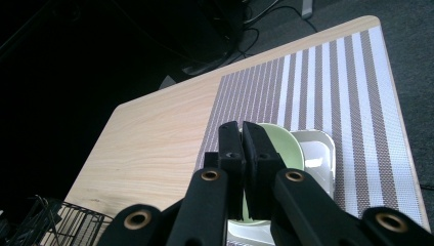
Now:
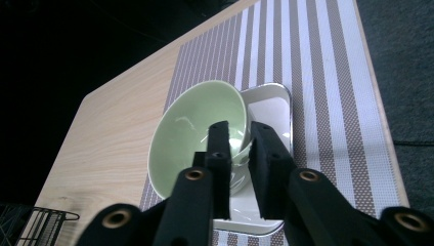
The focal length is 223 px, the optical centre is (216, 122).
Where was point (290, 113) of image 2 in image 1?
[331, 158]
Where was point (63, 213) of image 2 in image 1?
[101, 216]
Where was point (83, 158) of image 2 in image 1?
[117, 165]
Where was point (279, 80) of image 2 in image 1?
[320, 126]
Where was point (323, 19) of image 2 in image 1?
[362, 80]
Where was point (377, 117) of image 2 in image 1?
[408, 173]
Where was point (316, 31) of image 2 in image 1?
[355, 89]
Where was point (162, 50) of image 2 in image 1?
[202, 77]
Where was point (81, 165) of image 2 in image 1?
[115, 172]
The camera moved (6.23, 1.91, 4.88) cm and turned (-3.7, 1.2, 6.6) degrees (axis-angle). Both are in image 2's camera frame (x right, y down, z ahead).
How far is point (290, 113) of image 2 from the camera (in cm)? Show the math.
In image 1: (331, 158)
Lens distortion: small
Without the rotation = (331, 158) rotated by (3.7, -1.2, -6.6) degrees = (327, 130)
Disparity in x = 327 − 290 = 37 px
Pixels from centre = 327 − 216 = 111 px
Depth = (focal length × move right − pixels from centre × move ahead) ÷ disparity = (223 × 6.23 − 111 × 4.88) ÷ 37 = (1389.29 − 541.68) ÷ 37 = 847.61 ÷ 37 = 22.9 cm
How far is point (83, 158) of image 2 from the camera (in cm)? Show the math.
In image 1: (117, 165)
Lens distortion: small
Without the rotation = (117, 165) rotated by (3.7, -1.2, -6.6) degrees = (117, 162)
Disparity in x = 117 − 83 = 34 px
Pixels from centre = 117 − 216 = -99 px
Depth = (focal length × move right − pixels from centre × move ahead) ÷ disparity = (223 × 6.23 − (-99) × 4.88) ÷ 34 = (1389.29 − (-483.12)) ÷ 34 = 1872.41 ÷ 34 = 55.1 cm
